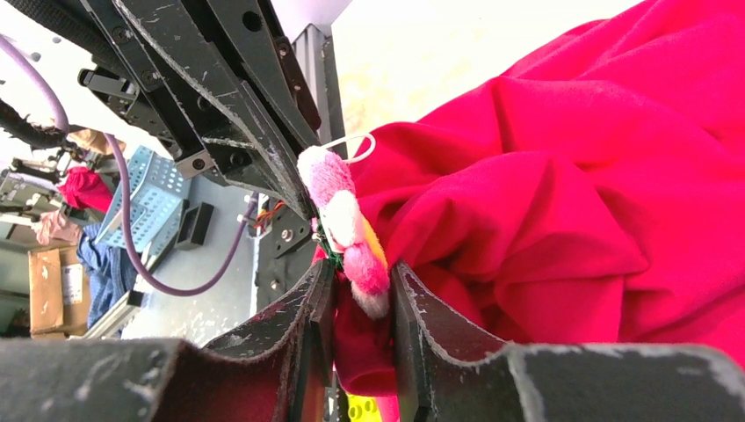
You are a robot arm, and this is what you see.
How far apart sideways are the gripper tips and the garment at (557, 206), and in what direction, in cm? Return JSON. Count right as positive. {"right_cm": 8.2}
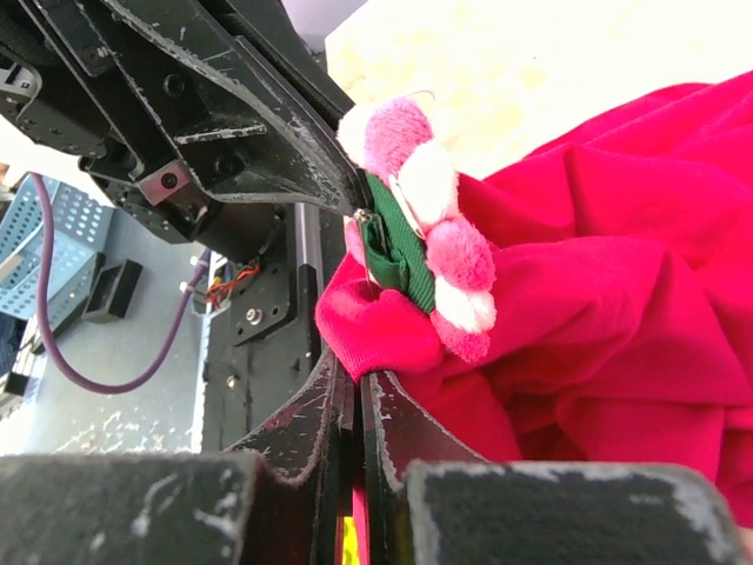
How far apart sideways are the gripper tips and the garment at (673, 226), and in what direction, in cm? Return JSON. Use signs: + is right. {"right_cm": 13.6}
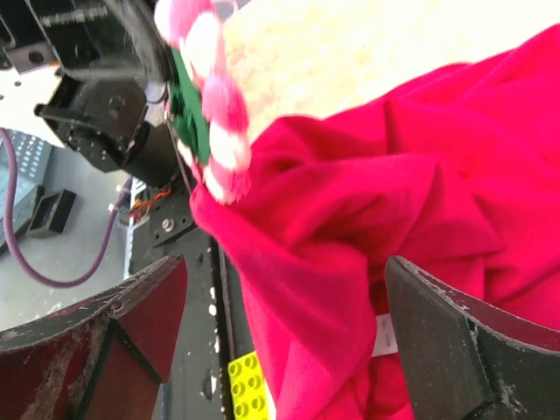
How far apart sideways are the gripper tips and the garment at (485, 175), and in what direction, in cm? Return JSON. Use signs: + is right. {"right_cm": 13.2}
